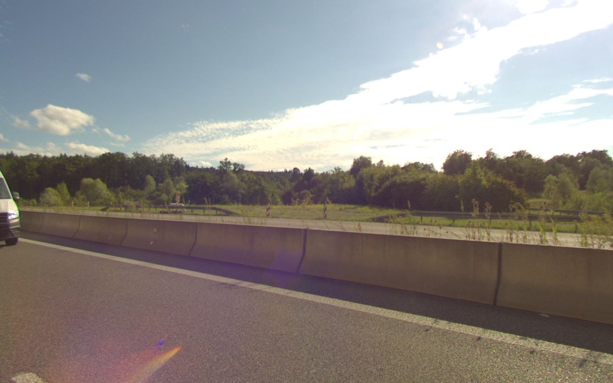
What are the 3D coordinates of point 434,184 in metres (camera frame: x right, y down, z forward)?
(12.12, -0.63, 40.53)

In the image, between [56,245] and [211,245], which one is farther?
[56,245]

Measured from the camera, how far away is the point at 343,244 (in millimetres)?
7545

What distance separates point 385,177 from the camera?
55043 mm

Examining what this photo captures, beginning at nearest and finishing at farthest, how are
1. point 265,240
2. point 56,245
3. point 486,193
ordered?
point 265,240, point 56,245, point 486,193

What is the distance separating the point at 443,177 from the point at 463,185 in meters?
11.6

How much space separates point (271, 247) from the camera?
865 cm

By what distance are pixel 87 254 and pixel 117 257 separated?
129 centimetres

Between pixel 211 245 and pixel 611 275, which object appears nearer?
pixel 611 275

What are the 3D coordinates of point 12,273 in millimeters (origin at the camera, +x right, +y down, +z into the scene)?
(-5886, 1595, 8509)

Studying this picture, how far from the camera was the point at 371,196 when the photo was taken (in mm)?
50697

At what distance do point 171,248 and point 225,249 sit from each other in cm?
204

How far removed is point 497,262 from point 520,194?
34539 millimetres

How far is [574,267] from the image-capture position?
5.30 m

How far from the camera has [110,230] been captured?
13289mm

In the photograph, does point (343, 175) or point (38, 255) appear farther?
point (343, 175)

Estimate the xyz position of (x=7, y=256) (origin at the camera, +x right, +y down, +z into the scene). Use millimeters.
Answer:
(-7647, 1619, 10848)

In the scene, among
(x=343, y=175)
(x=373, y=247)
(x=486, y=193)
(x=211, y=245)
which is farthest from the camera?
(x=343, y=175)

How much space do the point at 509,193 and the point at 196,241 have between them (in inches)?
1269

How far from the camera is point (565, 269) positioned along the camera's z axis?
530 cm

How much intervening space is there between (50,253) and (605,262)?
12034 millimetres

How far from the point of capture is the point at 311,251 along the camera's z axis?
314 inches

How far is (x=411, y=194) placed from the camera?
45.3 m
